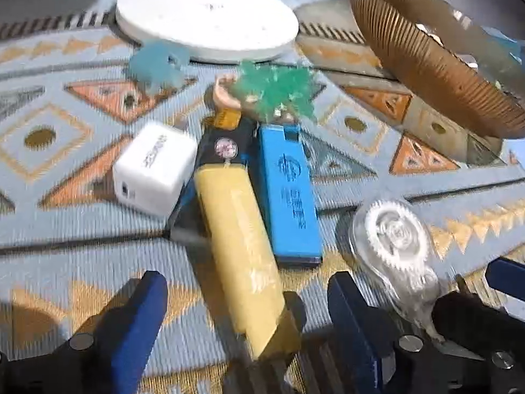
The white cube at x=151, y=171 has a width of three centimetres.
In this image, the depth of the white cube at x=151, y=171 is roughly twelve centimetres.
